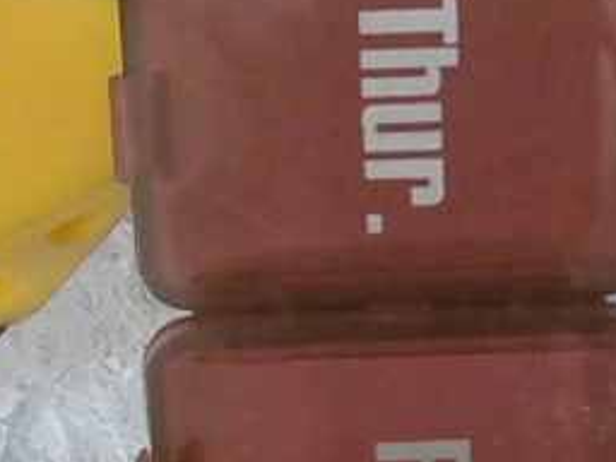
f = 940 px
the point at [34, 330] camera depth	0.261 metres.
the point at [362, 301] observed depth	0.069 metres.
direct distance the point at [458, 347]–the point at [506, 205]	0.011 metres.
the point at [458, 347] depth value	0.067 metres.
camera range to the point at [388, 18]	0.065 metres.
depth of the point at [70, 58]	0.085 metres.
